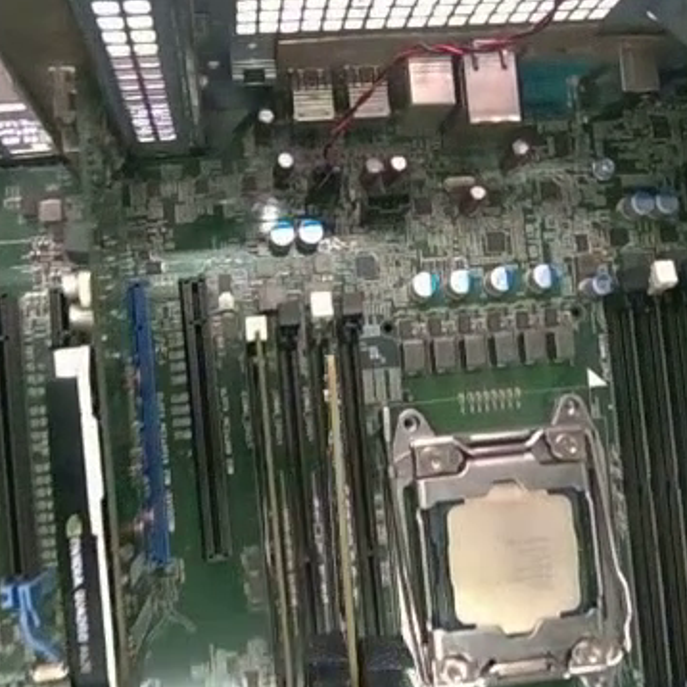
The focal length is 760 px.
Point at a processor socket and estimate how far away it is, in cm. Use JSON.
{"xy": [515, 555], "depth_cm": 24.8}
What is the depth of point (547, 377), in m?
0.26
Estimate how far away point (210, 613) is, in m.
0.24
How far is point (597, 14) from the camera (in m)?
0.23
